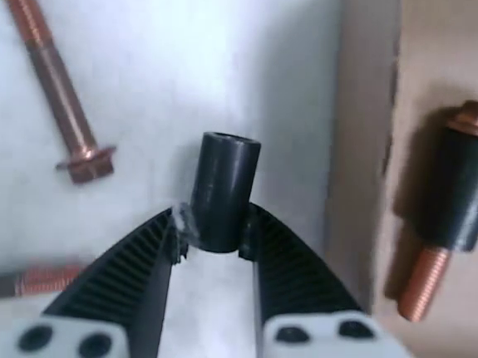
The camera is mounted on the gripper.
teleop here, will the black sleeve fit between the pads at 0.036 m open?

yes

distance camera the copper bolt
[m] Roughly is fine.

0.12

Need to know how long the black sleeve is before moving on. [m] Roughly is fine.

0.04

